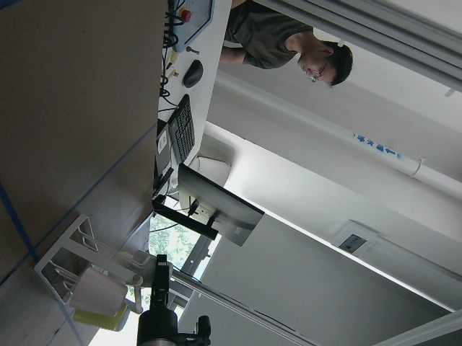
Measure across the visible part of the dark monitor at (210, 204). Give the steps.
Physical size ~ 31.2 cm
Endpoints: (177, 185), (252, 229)
Size in the image = sqrt((252 - 177)**2 + (229 - 185)**2) = 87 px
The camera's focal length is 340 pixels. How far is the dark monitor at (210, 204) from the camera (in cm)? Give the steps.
Depth = focal length * physical size / size in the image = 340 * 31.2 / 87 = 121.9 cm
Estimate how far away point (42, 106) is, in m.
0.43
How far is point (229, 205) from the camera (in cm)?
111.6
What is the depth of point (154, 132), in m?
0.84
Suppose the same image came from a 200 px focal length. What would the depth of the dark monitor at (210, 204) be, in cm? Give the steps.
Depth = focal length * physical size / size in the image = 200 * 31.2 / 87 = 71.7 cm
